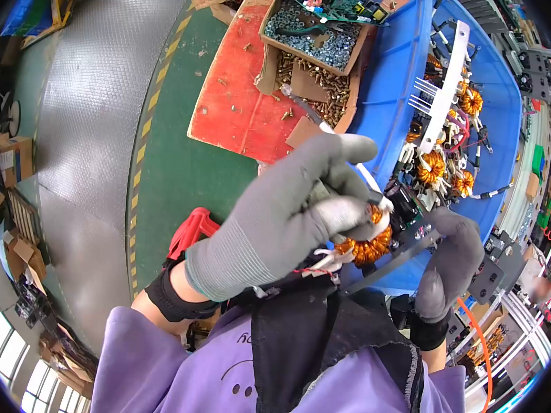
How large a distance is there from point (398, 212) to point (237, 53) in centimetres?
40.3

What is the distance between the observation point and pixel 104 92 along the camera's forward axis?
84.9 centimetres

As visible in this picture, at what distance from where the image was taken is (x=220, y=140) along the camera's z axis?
0.396 meters

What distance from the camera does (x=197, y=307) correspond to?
0.176 m

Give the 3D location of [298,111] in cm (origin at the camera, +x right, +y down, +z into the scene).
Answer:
(4.6, -18.5, 38.0)

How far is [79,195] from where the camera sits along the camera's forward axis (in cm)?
110.6

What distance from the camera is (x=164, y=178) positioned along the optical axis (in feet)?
3.804

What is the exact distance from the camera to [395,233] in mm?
268

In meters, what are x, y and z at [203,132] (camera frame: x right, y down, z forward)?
(-0.143, -0.147, 0.386)

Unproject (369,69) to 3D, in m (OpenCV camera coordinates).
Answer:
(0.203, -0.288, 0.344)

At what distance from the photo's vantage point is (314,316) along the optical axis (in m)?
0.175

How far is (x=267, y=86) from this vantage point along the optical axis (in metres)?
0.353

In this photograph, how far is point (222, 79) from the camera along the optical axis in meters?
0.345

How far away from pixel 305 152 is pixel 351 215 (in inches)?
1.93

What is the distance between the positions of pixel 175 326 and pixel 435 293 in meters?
0.285

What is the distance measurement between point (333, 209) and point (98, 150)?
1.552 metres
